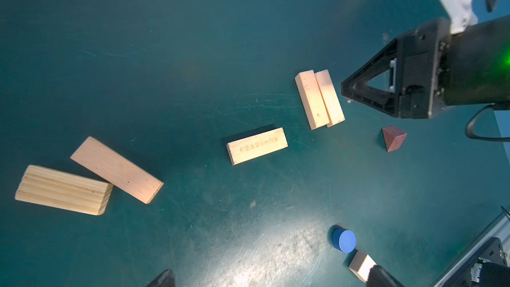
Question: If the gripper moves right in the camera's view, relative to the smooth bar near column 117, row 169 is it heading away from it or toward it?
Answer: away from it

Question: To slide the grooved bar near column 63, row 189 to the nearest side edge of the photo, which way should it move, left or right?
Answer: left

